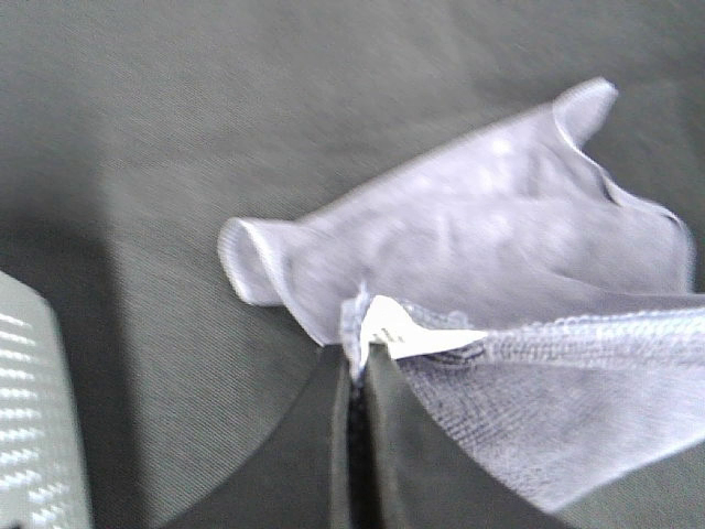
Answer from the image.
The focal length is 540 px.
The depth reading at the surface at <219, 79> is 42.2 cm.
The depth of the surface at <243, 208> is 39.8 cm.
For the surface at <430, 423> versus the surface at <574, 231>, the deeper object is the surface at <574, 231>.
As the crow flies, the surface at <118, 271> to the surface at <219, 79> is 16.4 cm.
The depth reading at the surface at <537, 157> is 42.5 cm.
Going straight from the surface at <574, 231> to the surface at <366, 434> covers 35.9 cm.
